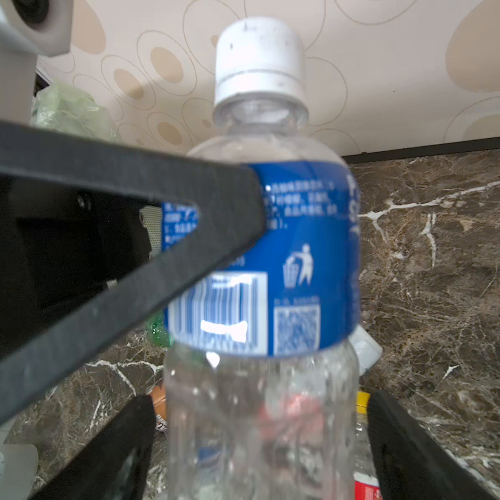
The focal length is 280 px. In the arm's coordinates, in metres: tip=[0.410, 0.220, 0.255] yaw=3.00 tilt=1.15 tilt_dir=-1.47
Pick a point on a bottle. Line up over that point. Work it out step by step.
Bottle: pixel (281, 320)
Where the gripper would land: (379, 446)
Gap right in the picture ≈ 0.025 m (measured parallel to the ground, though from here the point appears left of the landing spot)
Gap up in the picture ≈ 0.012 m
Picture right, in the arm's axes = (cos(yaw), sin(yaw)) = (cos(3.00), sin(3.00)) = (-0.990, 0.141)
Picture up, in the arm's axes = (-sin(yaw), cos(yaw)) = (-0.141, -0.990)
Move = gap right · picture right + gap up · picture up = 0.025 · (-0.990, 0.141) + 0.012 · (-0.141, -0.990) = (-0.026, -0.008) m
Target = tip + move = (0.410, 0.220) + (-0.026, -0.008) = (0.384, 0.212) m
Distance to move = √((-0.026)² + (-0.008)²) = 0.027 m
Already lined up (within 0.02 m)? 0.027 ≥ 0.02, so no
